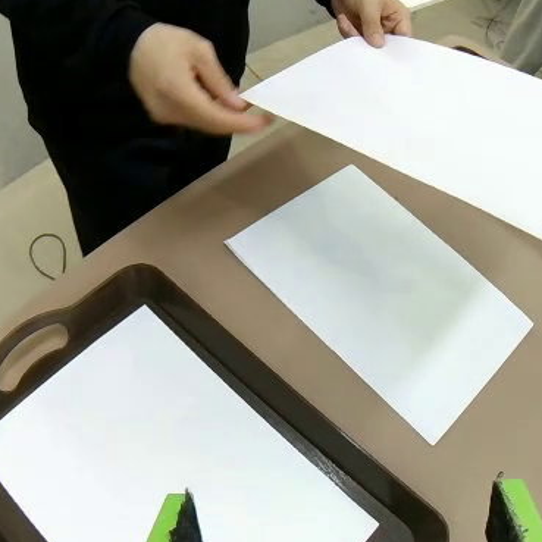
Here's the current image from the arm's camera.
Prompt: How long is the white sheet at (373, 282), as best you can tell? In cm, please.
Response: 29.8

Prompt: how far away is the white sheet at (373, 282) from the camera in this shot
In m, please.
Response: 0.566

